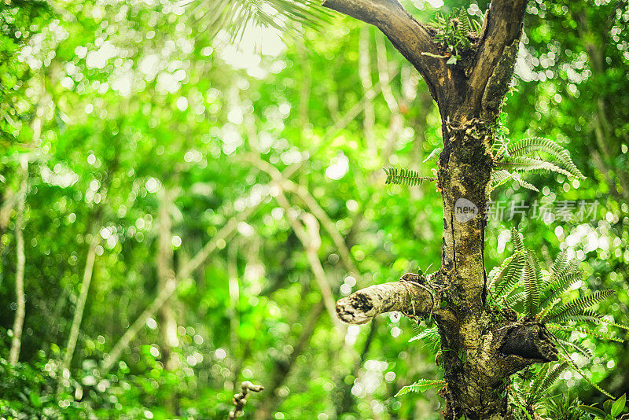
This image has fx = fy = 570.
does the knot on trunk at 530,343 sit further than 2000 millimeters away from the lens no
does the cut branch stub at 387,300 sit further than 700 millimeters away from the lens yes
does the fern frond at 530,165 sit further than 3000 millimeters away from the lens no
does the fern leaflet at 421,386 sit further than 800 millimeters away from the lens yes
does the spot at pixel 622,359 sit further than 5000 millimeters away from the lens no
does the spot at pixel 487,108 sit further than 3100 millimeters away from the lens no
